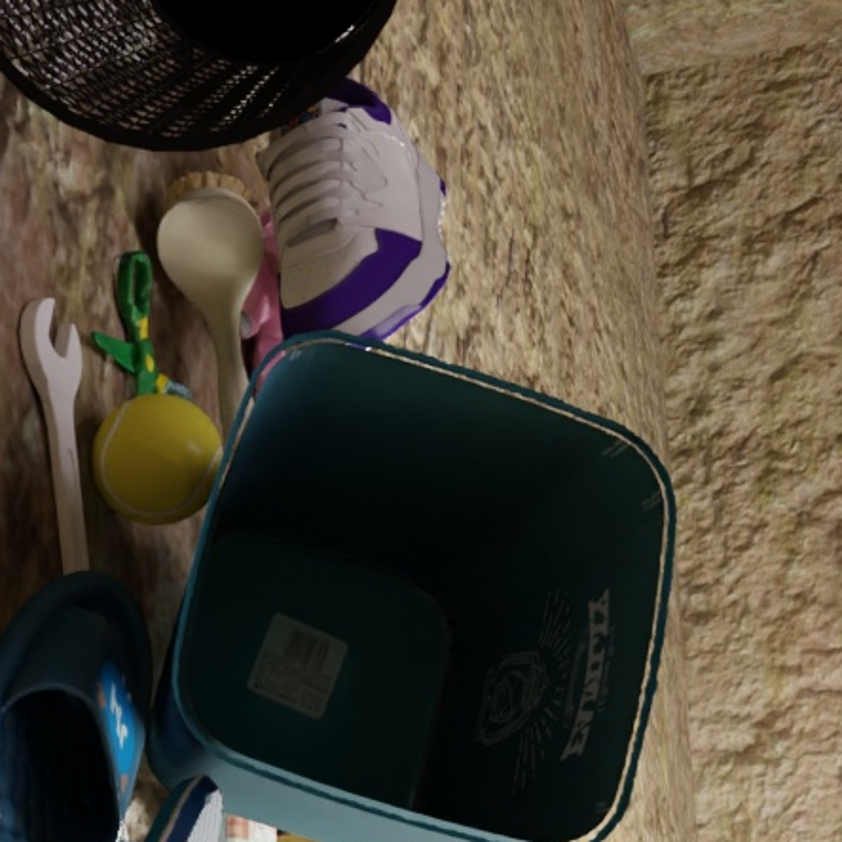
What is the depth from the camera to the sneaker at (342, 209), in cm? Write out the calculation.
Edges: (353, 80), (355, 336)
Real span across the line of sight: about 14.5 cm
Apparent span = sqrt((355 - 353)^2 + (336 - 80)^2) = 256 px
Focal length: about 1740 px
Distance from the camera = focal length * real span / apparent span = 1740 * 14.5 / 256 = 98.6 cm
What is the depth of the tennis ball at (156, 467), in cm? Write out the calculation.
Edges: (156, 393), (156, 526)
Real span across the line of sight: about 6.5 cm
Apparent span = 526 - 393 = 133 px
Distance from the camera = focal length * real span / apparent span = 1740 * 6.5 / 133 = 85.0 cm
